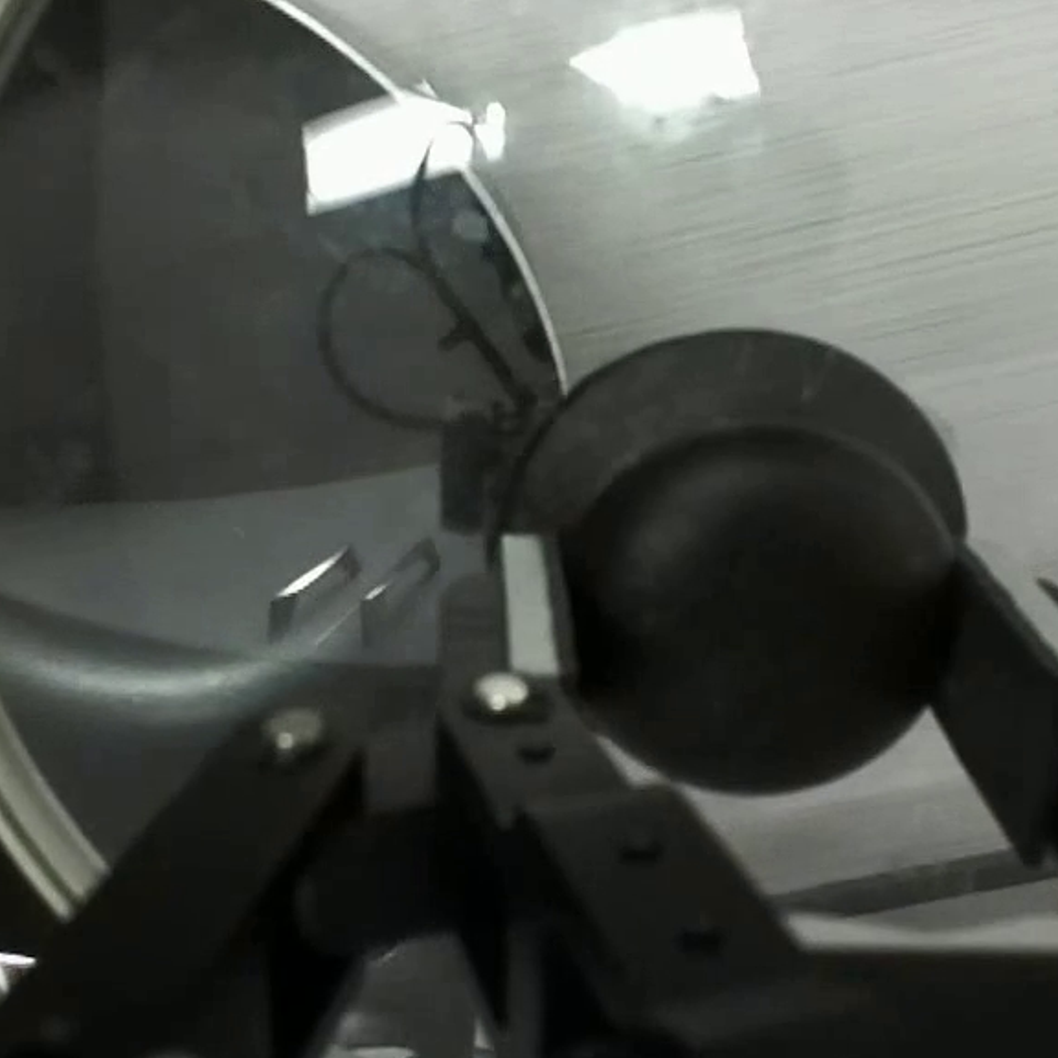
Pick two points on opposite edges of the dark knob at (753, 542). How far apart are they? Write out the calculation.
Actual size ~ 5.7 cm
Edge pixels: (692, 335), (825, 782)
Size in pixels = sqrt((825 - 692)**2 + (782 - 335)**2) = 466 px
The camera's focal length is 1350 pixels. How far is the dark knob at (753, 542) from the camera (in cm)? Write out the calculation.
Depth = focal length * actual size / size in pixels = 1350 * 5.7 / 466 = 16.5 cm
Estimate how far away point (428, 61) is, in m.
0.366
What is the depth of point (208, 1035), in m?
0.090
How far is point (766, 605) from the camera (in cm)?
15.1
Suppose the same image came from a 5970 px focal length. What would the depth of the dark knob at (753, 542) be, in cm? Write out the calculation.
Depth = focal length * actual size / size in pixels = 5970 * 5.7 / 466 = 73.0 cm
